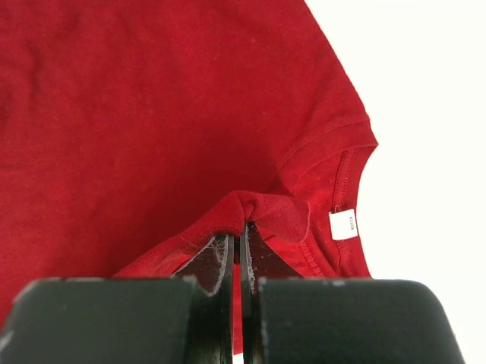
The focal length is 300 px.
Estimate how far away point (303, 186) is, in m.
0.241
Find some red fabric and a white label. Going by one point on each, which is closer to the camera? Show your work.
Red fabric: at (154, 115), depth ≈ 20.2 cm
White label: at (343, 221), depth ≈ 25.2 cm
Compare the depths: 20.2 < 25.2
Closer to the camera: red fabric
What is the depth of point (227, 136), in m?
0.217
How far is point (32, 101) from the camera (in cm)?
18.2
